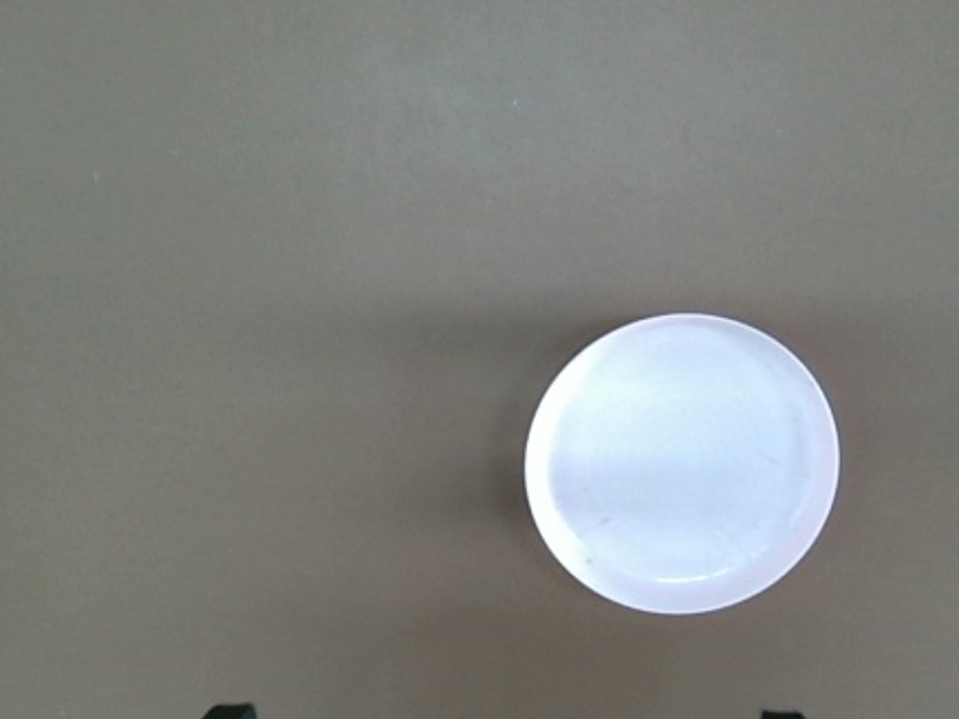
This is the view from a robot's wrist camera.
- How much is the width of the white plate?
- 18.7 cm.
